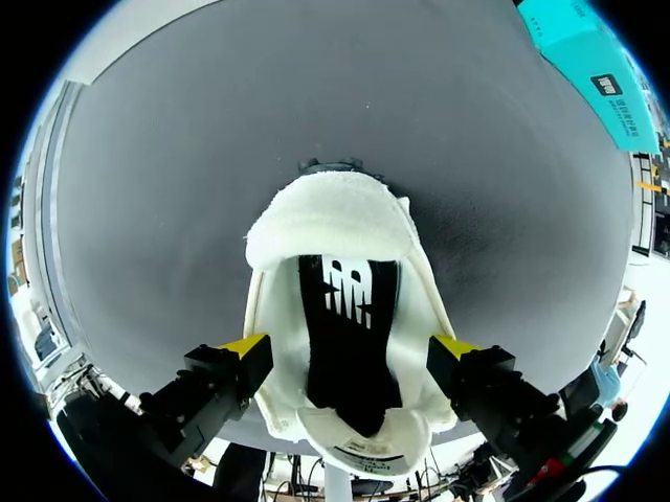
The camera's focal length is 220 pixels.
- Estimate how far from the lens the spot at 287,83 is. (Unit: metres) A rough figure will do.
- 0.13 m
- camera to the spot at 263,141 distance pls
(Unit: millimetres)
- 142 mm
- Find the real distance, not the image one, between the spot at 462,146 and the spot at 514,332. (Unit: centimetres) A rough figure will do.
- 23 cm
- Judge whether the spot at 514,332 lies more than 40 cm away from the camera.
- no
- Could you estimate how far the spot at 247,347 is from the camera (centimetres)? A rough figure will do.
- 8 cm
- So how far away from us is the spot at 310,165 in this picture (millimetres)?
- 150 mm
